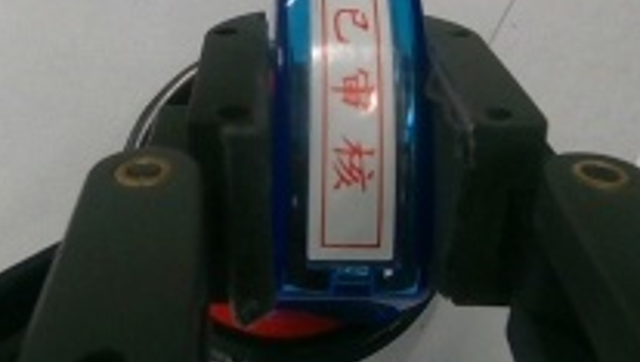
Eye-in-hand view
Question: Does the spot at column 81, row 10 appear deeper in the image than the blue stamp at pixel column 347, row 140? (yes/no)
Answer: yes

Question: So how far away from us is the spot at column 471, row 258 in this picture (cm)? Tell me briefly.
Answer: Approximately 9.2 centimeters.

Question: how far away is the spot at column 165, row 171 from the camera in this shot
Answer in cm. Tell me briefly.
Answer: I'd estimate 8.0 centimeters.

Question: Estimate how far from the lens the spot at column 394, row 227 is. Answer in cm. Tell me briefly.
Answer: Looks like 10.0 centimeters.

Question: Depth estimate for the spot at column 638, row 252, please. Answer in cm. Tell me briefly.
Answer: 6.9 centimeters or so.

Question: From the viewpoint of this shot, is the spot at column 72, row 125 under 30 centimeters away? (yes/no)
Answer: yes

